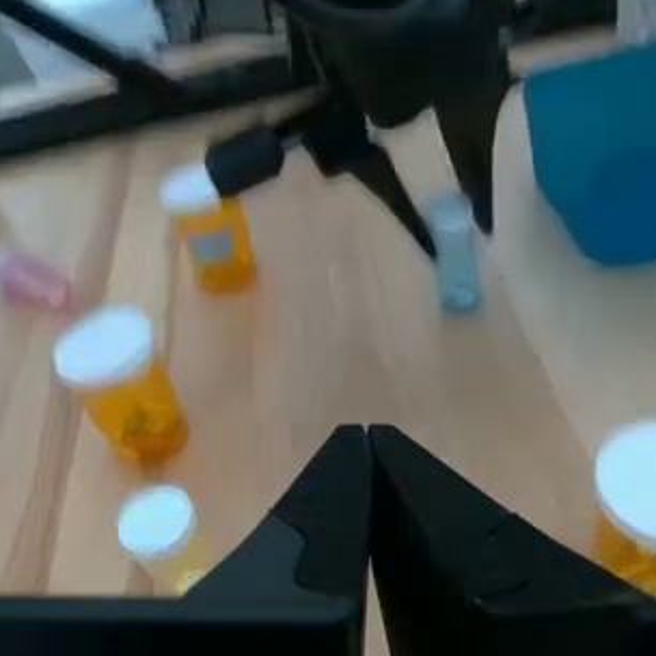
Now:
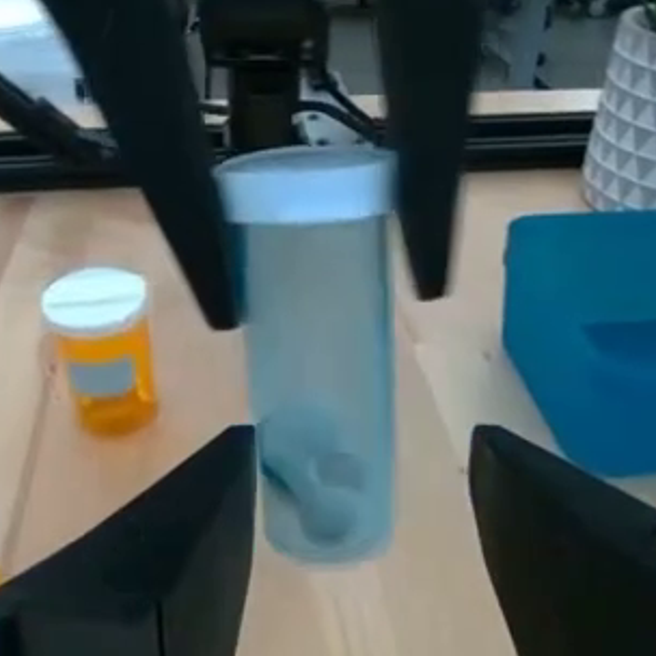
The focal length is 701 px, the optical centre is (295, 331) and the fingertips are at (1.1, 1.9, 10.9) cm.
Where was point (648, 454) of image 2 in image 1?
[655, 244]
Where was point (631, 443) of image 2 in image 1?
[637, 236]
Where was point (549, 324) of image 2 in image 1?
[575, 161]
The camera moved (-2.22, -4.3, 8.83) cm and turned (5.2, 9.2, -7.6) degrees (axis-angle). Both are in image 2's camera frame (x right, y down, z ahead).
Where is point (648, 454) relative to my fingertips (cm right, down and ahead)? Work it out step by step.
In image 1: (655, 244)
Lens distortion: small
With the camera's turn undone = (655, 244) rotated by (-5.2, -9.2, 7.6) degrees = (525, 349)
Parallax in x = 525 - 648 = -123 px
Pixels from centre = 525 - 295 = 230 px
Depth = (focal length × move right - pixels from centre × move ahead) / parallax = (701 × (-2.22) - 230 × 8.83) / (-123) = (-1556.22 - 2030.9) / (-123) = -3587.12 / (-123) = 29.2 cm
Right of the camera = (x - centre x) × depth / focal length = (648 - 295) × 29.2 / 701 = 14.7 cm
Down from the camera = (y - centre y) × depth / focal length = (454 - 331) × 29.2 / 701 = 5.1 cm
Offset = (right, down, depth) - fingertips = (14.7, 5.1, 29.2) - (1.1, 1.9, 10.9) = (13.6, 3.2, 18.3) cm
Would the fingertips close on that exact spot? no
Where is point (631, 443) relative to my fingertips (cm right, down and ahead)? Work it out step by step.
In image 1: (637, 236)
Lens distortion: small
With the camera's turn undone = (637, 236) rotated by (-5.2, -9.2, 7.6) degrees = (510, 340)
Parallax in x = 510 - 631 = -121 px
Pixels from centre = 510 - 295 = 215 px
Depth = (focal length × move right - pixels from centre × move ahead) / parallax = (701 × (-2.22) - 215 × 8.83) / (-121) = (-1556.22 - 1898.45) / (-121) = -3454.67 / (-121) = 28.6 cm
Right of the camera = (x - centre x) × depth / focal length = (631 - 295) × 28.6 / 701 = 13.7 cm
Down from the camera = (y - centre y) × depth / focal length = (443 - 331) × 28.6 / 701 = 4.6 cm
Offset = (right, down, depth) - fingertips = (13.7, 4.6, 28.6) - (1.1, 1.9, 10.9) = (12.6, 2.7, 17.7) cm
Would the fingertips close on that exact spot? no
